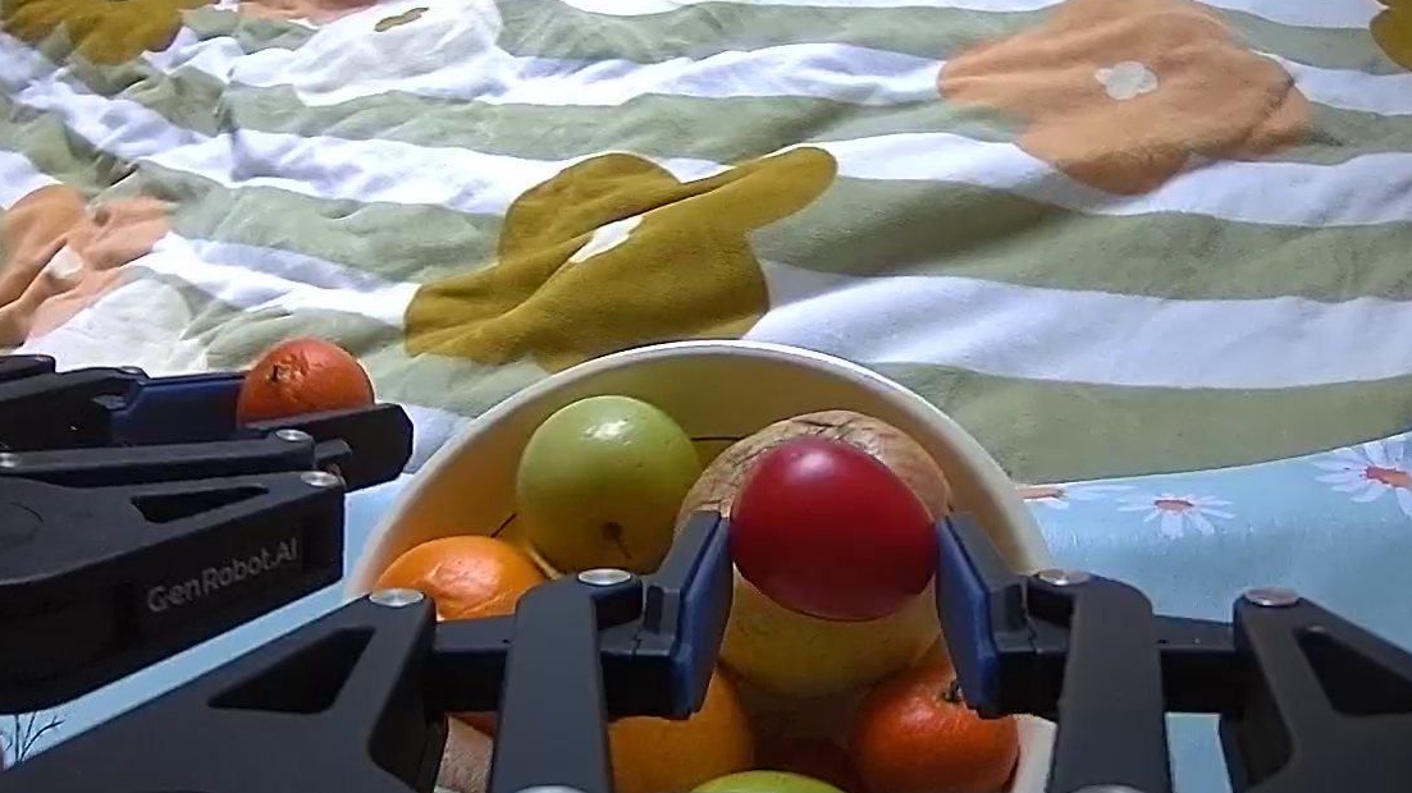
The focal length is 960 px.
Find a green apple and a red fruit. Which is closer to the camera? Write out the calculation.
Green apple: at (603, 478), depth ≈ 24.9 cm
Red fruit: at (830, 536), depth ≈ 13.6 cm
Comparison: 13.6 < 24.9
Closer to the camera: red fruit
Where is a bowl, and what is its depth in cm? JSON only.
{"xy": [723, 392], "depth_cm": 29.6}
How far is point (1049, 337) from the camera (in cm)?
56.4
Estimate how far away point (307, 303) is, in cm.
65.5
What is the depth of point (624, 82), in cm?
79.9
